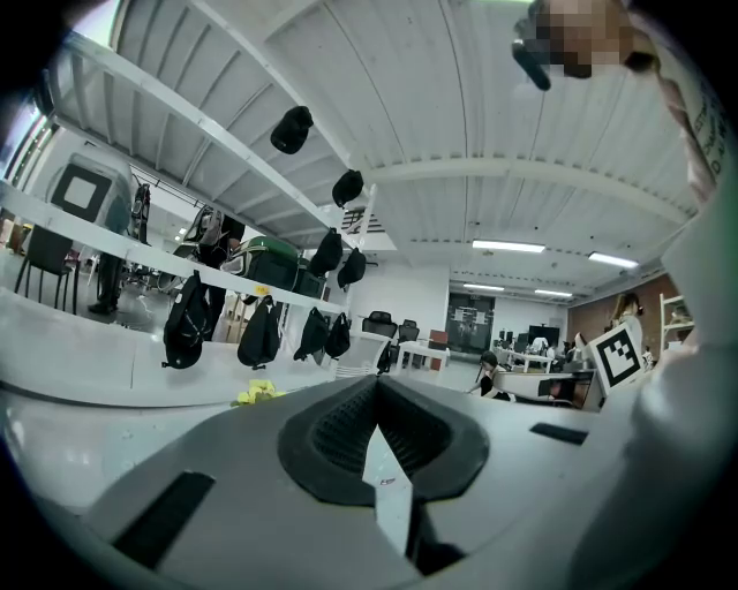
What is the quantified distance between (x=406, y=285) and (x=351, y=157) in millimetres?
3624

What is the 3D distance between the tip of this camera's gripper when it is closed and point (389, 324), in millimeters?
2460

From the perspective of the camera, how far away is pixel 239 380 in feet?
1.780

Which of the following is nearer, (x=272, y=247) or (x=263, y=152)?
(x=272, y=247)

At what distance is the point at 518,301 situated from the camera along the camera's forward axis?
440.3cm

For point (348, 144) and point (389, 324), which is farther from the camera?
point (389, 324)

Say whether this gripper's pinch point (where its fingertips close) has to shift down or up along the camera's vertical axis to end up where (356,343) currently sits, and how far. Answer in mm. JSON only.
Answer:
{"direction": "down", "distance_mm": 315}

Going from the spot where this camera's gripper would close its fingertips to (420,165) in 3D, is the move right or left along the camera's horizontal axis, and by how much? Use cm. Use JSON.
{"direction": "right", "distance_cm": 57.2}

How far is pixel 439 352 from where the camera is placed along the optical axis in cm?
191.9

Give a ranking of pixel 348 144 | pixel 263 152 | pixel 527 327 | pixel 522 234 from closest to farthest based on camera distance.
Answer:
1. pixel 263 152
2. pixel 348 144
3. pixel 522 234
4. pixel 527 327

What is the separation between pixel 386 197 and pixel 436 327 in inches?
131.50

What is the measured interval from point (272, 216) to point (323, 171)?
45.9 centimetres

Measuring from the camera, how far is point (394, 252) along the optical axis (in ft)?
14.213

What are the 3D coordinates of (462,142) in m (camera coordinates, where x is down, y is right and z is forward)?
(-1.617, 0.972, 1.386)

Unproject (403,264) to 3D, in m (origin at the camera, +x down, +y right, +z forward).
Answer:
(-0.826, 0.899, 4.976)

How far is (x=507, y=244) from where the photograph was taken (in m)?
2.306

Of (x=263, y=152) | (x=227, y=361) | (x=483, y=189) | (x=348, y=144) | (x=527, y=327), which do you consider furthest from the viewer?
(x=527, y=327)

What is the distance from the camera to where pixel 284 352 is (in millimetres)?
1251

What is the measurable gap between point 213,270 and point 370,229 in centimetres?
446.5

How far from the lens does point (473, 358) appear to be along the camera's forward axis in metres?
4.399

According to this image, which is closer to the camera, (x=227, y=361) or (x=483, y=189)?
(x=227, y=361)

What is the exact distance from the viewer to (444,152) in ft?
5.216

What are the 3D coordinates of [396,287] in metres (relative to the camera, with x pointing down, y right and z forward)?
(-0.150, 0.683, 4.911)

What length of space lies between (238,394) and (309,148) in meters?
1.251

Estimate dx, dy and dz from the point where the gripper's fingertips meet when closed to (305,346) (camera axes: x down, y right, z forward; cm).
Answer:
(18.5, -30.5, 61.4)

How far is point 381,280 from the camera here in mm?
5107

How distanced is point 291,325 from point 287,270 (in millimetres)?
698
